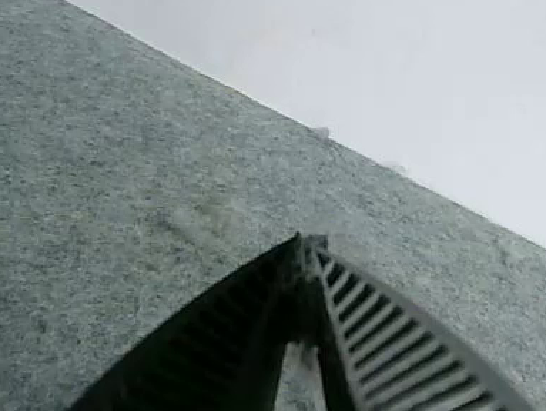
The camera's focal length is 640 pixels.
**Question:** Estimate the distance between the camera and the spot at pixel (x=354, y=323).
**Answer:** Approx. 0.107 metres

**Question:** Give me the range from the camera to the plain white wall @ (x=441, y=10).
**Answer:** Approx. 0.415 metres

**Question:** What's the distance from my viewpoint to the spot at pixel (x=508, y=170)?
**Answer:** Approx. 0.460 metres

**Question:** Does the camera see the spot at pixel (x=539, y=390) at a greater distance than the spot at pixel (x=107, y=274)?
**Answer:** Yep

